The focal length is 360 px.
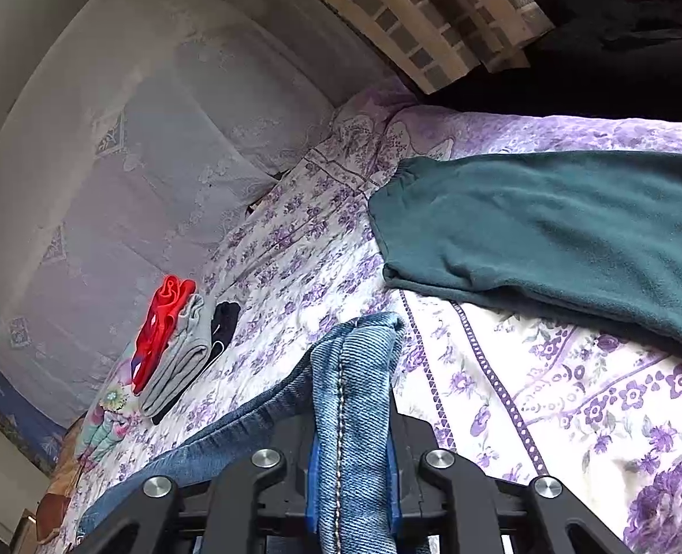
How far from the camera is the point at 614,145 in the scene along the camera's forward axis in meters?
0.203

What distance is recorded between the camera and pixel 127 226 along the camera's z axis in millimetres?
967

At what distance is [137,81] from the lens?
80.7cm

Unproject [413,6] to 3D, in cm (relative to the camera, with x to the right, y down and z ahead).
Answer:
(10.3, -40.7, 40.9)

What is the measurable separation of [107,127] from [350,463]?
117.6 centimetres

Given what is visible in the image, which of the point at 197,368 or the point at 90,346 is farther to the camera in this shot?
the point at 90,346

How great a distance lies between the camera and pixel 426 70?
50.6 centimetres

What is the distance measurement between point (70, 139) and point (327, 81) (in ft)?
2.789

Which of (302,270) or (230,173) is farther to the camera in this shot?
(230,173)

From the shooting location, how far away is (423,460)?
3.06 inches

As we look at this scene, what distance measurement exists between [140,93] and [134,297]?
66.0cm

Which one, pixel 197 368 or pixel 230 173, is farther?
pixel 230 173

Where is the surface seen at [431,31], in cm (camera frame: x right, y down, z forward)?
(13.1, -37.2, 42.8)

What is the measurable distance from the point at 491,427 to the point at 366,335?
8.5 cm

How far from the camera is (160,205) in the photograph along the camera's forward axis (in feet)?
3.076

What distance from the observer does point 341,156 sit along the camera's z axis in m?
0.812

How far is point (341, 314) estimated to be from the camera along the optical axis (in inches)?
14.37
